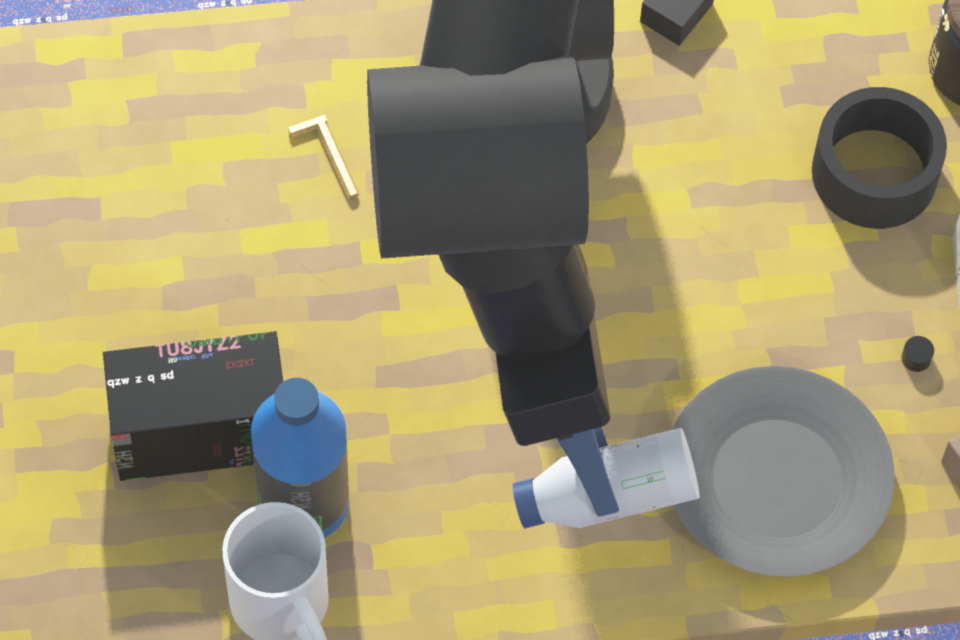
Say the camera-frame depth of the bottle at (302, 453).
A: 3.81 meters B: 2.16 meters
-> B
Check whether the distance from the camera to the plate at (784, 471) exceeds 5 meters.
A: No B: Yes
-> A
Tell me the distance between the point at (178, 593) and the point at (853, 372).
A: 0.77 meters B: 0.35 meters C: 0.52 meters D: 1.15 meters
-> C
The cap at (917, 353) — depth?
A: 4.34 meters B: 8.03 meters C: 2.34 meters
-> C
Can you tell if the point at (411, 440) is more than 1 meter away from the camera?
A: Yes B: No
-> A
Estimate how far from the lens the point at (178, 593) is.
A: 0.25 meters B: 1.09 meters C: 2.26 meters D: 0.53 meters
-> C
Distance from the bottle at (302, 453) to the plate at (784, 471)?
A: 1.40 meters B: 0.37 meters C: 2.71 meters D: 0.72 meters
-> B
